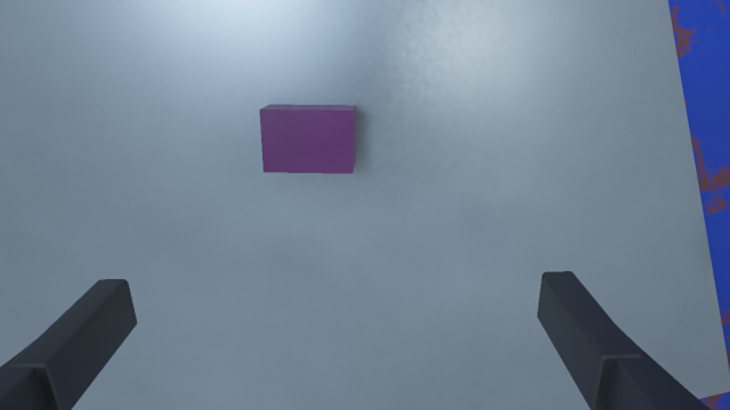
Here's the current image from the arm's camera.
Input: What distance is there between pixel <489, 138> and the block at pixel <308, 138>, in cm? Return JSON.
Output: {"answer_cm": 7.2}
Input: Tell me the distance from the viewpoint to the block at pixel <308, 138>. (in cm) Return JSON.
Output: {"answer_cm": 17.9}
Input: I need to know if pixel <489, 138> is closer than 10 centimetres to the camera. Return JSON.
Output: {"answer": false}
